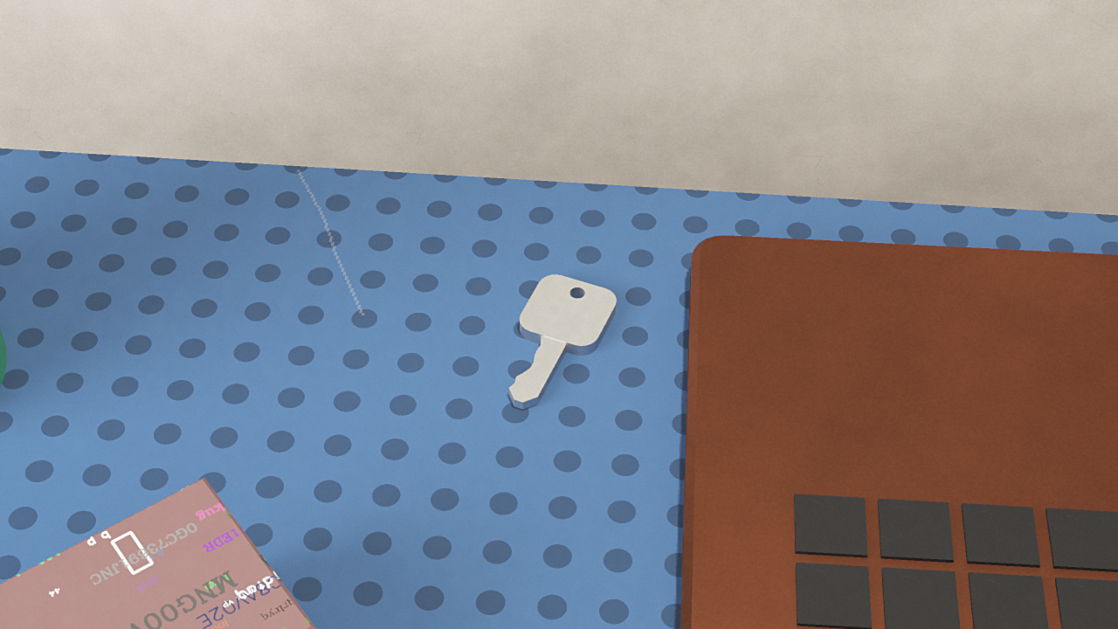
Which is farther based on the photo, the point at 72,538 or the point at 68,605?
the point at 72,538

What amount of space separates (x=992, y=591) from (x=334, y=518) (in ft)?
0.496

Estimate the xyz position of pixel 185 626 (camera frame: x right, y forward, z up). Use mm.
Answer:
(-75, 370, -62)

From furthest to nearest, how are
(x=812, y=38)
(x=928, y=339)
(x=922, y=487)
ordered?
1. (x=812, y=38)
2. (x=928, y=339)
3. (x=922, y=487)

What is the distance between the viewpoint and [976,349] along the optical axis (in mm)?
455

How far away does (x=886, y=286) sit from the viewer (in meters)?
0.469

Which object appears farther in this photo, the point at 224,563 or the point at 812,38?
the point at 812,38

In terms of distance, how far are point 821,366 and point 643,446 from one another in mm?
48

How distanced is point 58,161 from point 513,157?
0.221 m

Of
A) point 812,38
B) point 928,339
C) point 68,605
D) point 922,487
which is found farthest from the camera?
point 812,38

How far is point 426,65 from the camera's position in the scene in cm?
67.2

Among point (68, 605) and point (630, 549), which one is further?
point (630, 549)

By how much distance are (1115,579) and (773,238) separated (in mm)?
126

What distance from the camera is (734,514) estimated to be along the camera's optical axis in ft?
1.379

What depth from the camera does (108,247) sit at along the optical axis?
49.5 centimetres

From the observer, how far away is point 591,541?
0.431 metres

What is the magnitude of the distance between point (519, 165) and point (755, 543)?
0.315 meters

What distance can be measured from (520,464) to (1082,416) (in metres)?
0.134

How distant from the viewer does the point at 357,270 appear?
0.490 meters

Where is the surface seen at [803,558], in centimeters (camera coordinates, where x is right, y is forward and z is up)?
(5.5, 41.2, -5.4)

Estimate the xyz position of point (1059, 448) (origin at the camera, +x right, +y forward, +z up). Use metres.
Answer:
(0.117, 0.434, -0.031)

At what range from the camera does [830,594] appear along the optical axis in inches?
15.93

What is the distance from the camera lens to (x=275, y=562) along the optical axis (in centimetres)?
42.6
